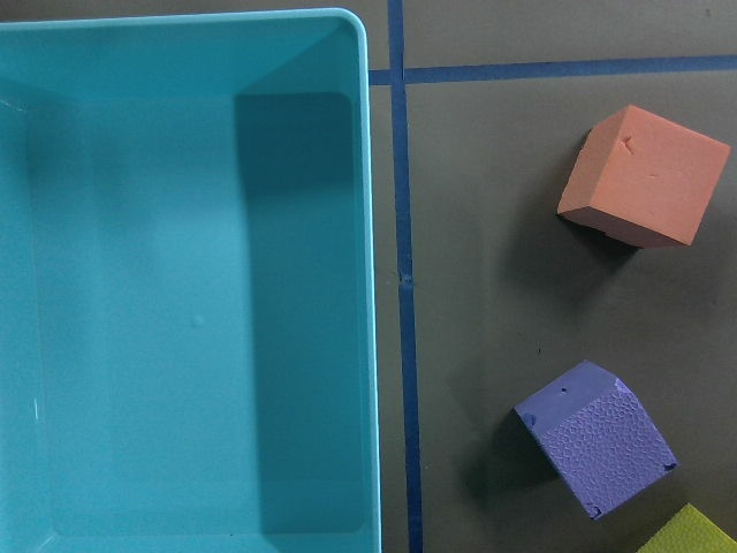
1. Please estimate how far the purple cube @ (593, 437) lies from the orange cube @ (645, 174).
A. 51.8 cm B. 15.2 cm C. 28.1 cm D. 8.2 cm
B
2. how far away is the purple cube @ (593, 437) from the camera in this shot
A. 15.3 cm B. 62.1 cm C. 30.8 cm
C
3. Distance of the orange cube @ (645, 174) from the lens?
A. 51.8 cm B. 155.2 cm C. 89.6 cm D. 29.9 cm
D
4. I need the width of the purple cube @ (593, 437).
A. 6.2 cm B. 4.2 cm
A
